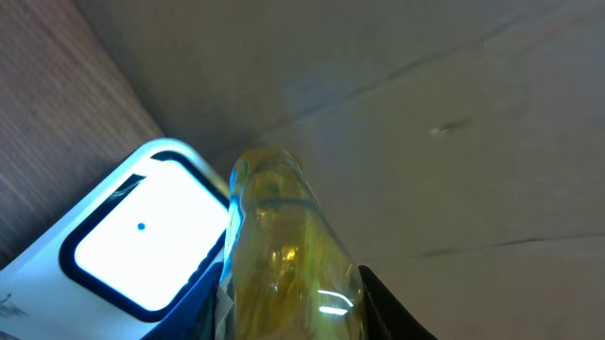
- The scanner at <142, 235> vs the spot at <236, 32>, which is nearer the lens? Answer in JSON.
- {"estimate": "scanner at <142, 235>"}
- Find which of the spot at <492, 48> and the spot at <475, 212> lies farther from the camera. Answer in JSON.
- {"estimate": "spot at <475, 212>"}
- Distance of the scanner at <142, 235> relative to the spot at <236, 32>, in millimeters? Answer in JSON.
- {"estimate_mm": 153}
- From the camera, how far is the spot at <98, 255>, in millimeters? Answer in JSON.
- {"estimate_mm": 159}
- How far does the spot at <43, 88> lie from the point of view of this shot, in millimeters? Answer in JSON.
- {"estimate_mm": 219}
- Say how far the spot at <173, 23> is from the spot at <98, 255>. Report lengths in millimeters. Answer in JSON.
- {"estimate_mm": 182}
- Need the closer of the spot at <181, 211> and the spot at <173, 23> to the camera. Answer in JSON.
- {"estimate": "spot at <181, 211>"}
